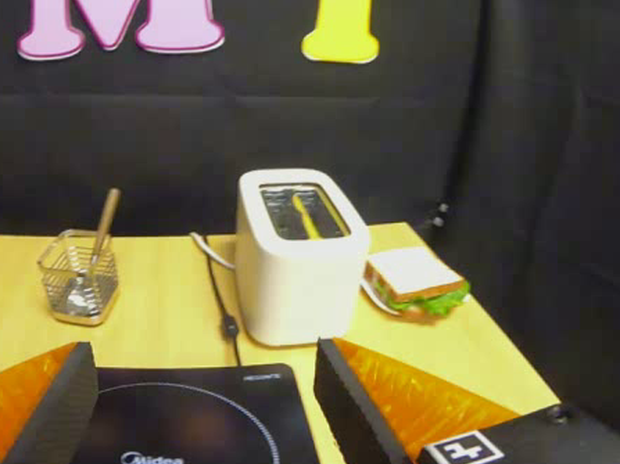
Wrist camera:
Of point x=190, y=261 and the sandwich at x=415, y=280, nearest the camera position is the sandwich at x=415, y=280.
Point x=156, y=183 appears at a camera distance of 0.831 meters.
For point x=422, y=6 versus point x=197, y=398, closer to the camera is point x=197, y=398.
